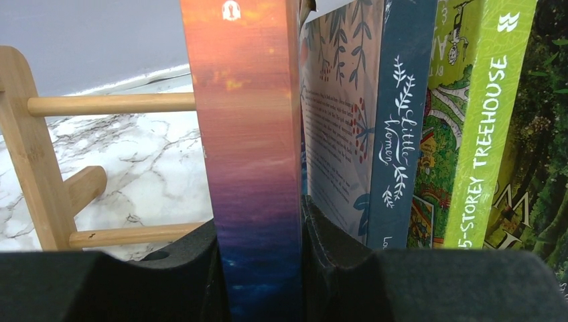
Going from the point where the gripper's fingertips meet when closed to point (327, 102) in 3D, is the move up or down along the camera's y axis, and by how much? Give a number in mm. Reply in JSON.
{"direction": "up", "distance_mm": 57}

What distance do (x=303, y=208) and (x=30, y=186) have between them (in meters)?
0.219

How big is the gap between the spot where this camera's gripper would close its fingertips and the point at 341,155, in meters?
0.046

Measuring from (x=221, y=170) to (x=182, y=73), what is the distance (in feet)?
1.238

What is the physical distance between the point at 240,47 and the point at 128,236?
25.1cm

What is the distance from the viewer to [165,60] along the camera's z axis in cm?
38.8

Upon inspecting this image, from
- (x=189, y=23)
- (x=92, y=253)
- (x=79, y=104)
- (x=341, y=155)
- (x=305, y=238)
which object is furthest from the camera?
(x=79, y=104)

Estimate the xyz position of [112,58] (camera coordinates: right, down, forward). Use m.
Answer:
(-0.215, -0.130, 0.354)

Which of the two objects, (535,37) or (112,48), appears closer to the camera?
(535,37)

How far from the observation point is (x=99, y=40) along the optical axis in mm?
328

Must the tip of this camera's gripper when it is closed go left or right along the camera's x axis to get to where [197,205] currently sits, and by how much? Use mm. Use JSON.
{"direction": "left", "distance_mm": 90}

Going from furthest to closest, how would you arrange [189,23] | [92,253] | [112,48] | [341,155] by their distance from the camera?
[112,48], [341,155], [189,23], [92,253]

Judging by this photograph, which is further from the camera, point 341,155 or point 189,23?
point 341,155

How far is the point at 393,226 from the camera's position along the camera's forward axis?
0.136 meters

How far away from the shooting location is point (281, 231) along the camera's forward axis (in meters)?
0.084

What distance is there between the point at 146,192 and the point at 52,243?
0.328 ft

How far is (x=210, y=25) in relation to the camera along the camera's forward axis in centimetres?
6.4

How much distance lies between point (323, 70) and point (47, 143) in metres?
0.221

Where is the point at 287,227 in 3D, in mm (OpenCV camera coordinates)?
(0, 18, 84)

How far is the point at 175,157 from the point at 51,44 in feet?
0.579

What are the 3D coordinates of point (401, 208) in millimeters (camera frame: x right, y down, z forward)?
(53, 20, 133)

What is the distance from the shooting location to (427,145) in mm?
146

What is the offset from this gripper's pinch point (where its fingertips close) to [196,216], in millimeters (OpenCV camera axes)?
(-90, 37, 163)

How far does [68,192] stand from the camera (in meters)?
0.251

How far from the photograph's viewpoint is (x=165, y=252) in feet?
0.249

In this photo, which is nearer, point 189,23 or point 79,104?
point 189,23

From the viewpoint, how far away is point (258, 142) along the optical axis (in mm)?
74
